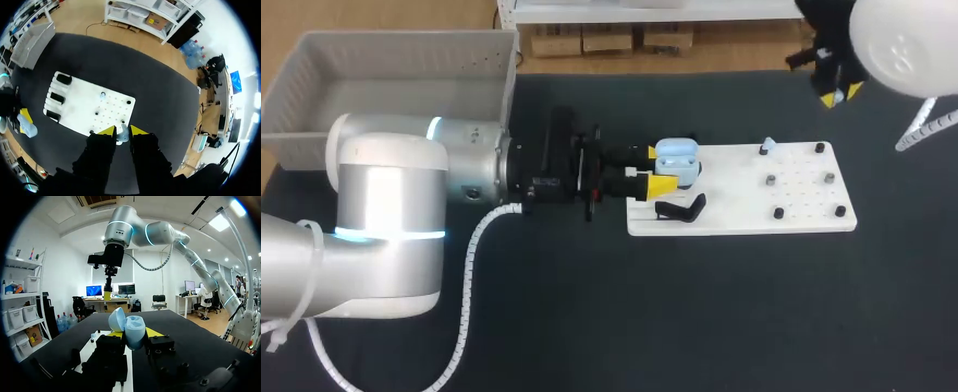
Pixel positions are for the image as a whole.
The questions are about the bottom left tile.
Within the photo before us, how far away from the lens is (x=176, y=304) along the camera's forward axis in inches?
103.11

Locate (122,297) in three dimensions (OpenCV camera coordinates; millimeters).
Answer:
(-328, 63, 2411)

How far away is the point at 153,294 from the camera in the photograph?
9.575 feet

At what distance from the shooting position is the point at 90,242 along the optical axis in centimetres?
205.1

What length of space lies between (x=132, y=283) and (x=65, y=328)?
2.415 m

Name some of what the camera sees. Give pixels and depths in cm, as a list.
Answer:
- case (131, 326): 10.1 cm

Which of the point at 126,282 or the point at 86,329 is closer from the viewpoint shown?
the point at 86,329

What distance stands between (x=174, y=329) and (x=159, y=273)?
111.72 inches

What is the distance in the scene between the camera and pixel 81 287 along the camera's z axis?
2.608 m

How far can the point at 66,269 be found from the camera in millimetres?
1830

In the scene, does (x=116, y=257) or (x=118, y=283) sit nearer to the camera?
(x=116, y=257)

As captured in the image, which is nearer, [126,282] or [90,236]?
[90,236]

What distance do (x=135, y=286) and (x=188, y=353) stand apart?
9.088ft

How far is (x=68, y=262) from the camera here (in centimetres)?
185.8

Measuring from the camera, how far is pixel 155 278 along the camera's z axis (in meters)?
2.915

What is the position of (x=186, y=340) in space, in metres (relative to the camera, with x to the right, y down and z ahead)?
(0.189, 0.161, 0.238)

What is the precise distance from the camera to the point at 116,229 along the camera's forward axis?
20.7 cm

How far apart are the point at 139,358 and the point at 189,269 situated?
3.399m
